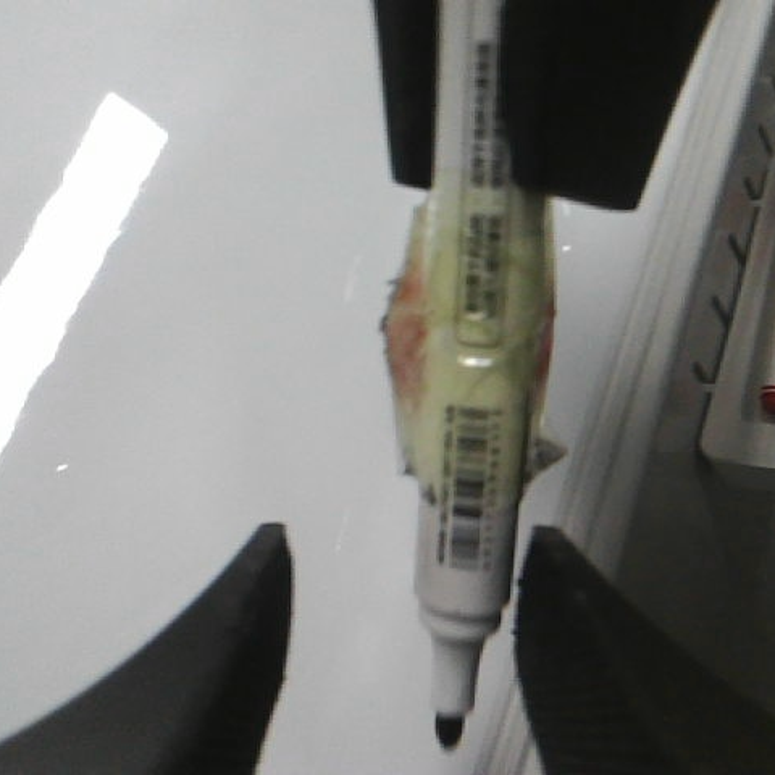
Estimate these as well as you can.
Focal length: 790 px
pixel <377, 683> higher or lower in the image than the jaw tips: lower
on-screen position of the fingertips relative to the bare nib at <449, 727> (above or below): above
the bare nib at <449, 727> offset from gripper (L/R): right: 7 millimetres
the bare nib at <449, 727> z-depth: 127 millimetres
